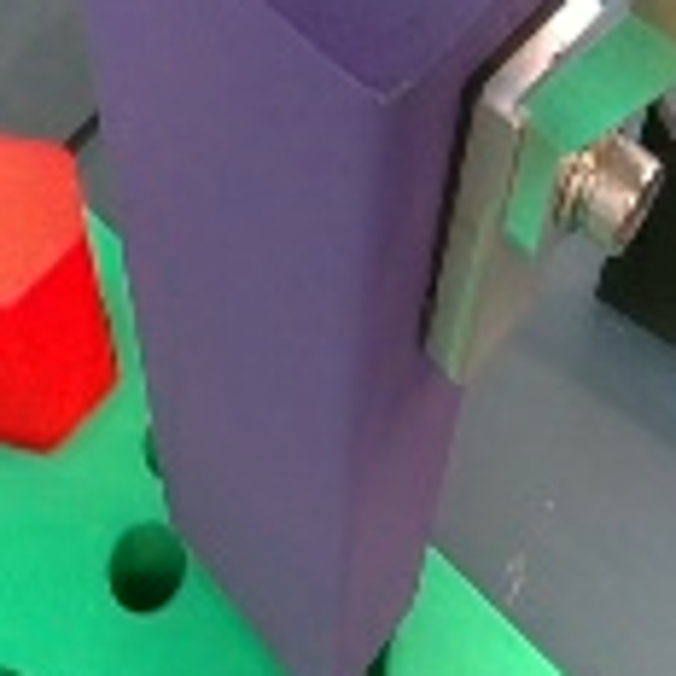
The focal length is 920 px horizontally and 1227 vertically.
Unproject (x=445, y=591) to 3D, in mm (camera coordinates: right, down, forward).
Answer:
(29, 51, 250)

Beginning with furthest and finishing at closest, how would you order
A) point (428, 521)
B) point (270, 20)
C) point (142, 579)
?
point (142, 579) > point (428, 521) > point (270, 20)

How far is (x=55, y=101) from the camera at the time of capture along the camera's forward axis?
387 millimetres

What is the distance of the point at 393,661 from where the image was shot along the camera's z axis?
0.240 m

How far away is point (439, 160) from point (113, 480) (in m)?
0.170

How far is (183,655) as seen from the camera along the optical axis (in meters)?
0.238

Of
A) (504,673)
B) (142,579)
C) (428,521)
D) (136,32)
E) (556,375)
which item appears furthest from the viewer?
(556,375)

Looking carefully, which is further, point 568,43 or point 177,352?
point 177,352

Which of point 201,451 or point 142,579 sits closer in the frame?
point 201,451

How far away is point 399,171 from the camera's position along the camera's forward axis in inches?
4.42

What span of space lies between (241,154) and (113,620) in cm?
14.4

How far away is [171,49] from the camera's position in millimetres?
129

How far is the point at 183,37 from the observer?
0.126m

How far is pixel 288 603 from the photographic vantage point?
20.6cm

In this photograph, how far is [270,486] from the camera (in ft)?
0.591

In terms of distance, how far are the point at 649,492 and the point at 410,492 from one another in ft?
0.555

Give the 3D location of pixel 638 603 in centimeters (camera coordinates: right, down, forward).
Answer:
(9.7, 6.5, 30.5)

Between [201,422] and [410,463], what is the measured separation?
4.6cm

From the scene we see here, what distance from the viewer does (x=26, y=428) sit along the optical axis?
0.261 metres

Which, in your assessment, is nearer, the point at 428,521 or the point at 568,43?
the point at 568,43

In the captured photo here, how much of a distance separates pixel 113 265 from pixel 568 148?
0.218 meters

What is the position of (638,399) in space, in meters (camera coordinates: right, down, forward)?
(0.109, 0.017, 0.344)
